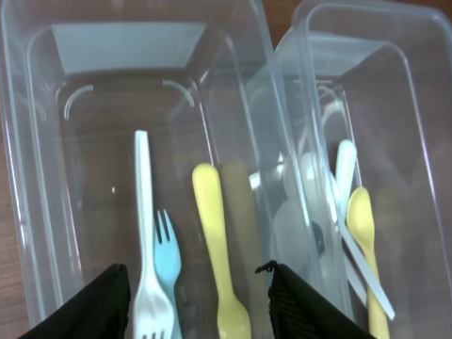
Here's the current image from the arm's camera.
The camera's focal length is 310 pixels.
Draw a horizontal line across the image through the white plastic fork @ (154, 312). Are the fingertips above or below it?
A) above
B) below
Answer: A)
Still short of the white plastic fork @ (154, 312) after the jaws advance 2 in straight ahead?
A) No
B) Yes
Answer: B)
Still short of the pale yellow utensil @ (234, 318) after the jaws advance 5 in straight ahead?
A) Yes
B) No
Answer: B)
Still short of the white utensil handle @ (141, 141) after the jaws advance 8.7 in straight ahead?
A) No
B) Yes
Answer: A)
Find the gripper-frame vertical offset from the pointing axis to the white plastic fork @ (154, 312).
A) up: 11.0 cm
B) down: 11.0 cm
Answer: B)
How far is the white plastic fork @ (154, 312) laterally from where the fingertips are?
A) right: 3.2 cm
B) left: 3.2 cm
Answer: B)
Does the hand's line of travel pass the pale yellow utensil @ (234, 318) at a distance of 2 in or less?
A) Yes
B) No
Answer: B)
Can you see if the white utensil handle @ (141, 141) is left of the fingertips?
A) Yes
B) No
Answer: A)
